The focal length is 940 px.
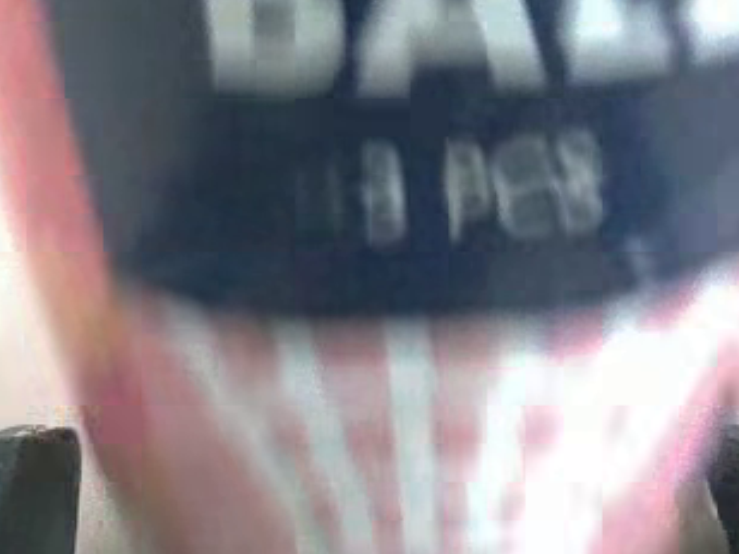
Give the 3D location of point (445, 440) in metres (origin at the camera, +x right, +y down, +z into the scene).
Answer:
(0.005, 0.011, 0.061)

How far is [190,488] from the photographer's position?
0.071 metres

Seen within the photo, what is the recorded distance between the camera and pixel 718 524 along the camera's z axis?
0.103 metres

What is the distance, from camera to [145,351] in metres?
0.065

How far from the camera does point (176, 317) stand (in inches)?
2.41

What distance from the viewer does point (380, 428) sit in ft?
0.199

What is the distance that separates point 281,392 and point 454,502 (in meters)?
0.015

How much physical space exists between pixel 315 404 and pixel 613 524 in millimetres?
33

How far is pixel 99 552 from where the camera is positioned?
0.096m

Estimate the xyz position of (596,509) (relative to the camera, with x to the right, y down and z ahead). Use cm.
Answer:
(1.8, 1.9, 7.6)

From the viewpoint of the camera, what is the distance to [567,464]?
0.227 feet

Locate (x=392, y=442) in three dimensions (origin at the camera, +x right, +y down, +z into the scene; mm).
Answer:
(1, 11, 61)

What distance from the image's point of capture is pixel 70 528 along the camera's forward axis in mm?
84

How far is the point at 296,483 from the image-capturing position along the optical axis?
6.4 cm
